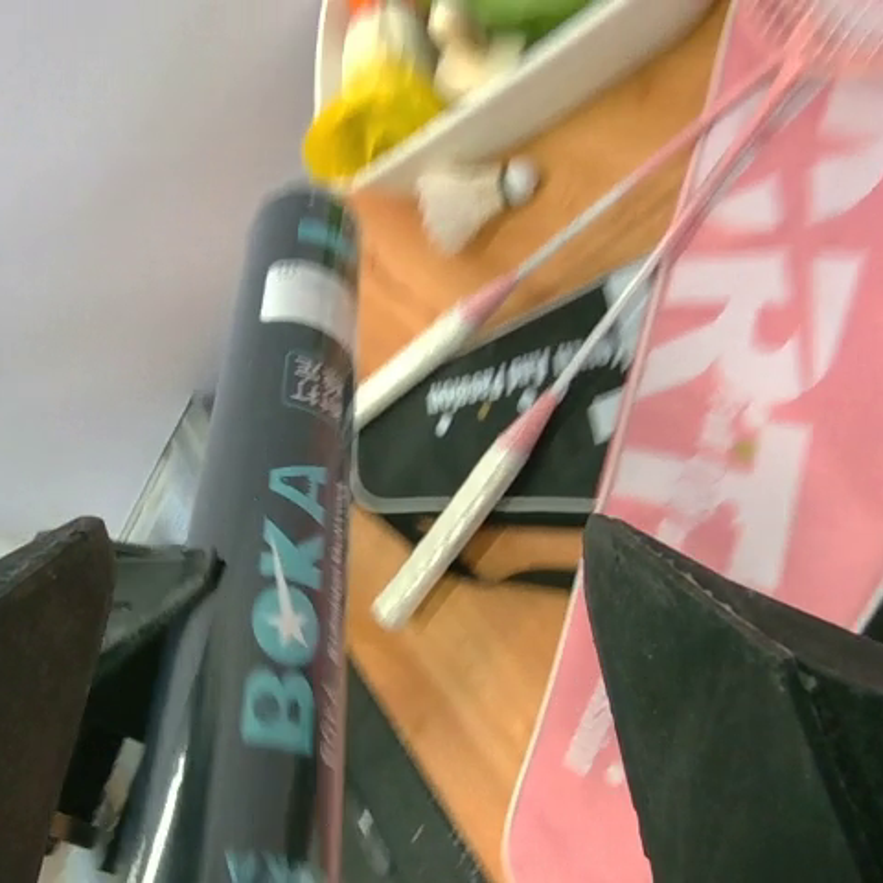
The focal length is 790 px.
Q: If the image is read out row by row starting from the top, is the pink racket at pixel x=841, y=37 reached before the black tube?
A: yes
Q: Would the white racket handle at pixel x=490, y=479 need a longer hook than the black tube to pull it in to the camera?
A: yes
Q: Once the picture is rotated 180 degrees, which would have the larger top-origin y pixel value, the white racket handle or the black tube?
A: the white racket handle
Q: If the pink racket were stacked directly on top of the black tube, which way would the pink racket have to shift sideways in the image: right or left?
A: left
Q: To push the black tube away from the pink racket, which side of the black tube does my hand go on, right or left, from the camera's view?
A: right
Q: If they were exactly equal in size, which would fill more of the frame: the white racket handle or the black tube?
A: the black tube
